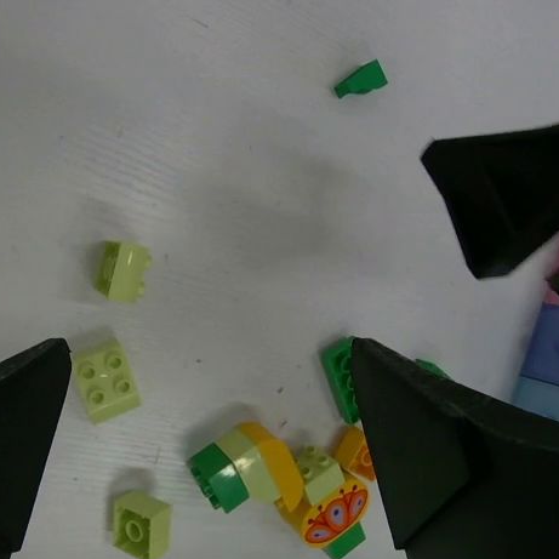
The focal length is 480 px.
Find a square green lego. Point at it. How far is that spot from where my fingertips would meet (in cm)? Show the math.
Where the fingertips would meet: pixel (206, 349), depth ≈ 14.9 cm
Square green lego: pixel (323, 478), depth ≈ 34.0 cm
Forward = object depth - fingertip depth = 34.0 - 14.9 = 19.1 cm
Right of the fingertips ≈ 7.6 cm
Down from the fingertips ≈ 11.4 cm
Distance = √(forward² + right² + down²) = √(19.1² + 7.6² + 11.4²) = 23.5 cm
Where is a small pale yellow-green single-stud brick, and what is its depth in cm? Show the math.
Location: (239, 449)
Edge pixels: (228, 432), (273, 501)
Span in the image = √((273 - 228)² + (501 - 432)²) = 82 px
Actual span ≈ 5.5 cm
Distance = focal length · actual span / span in the image = 480 · 5.5 / 82 = 32.2 cm
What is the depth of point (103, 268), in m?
0.278
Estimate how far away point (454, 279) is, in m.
0.412
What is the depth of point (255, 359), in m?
0.341
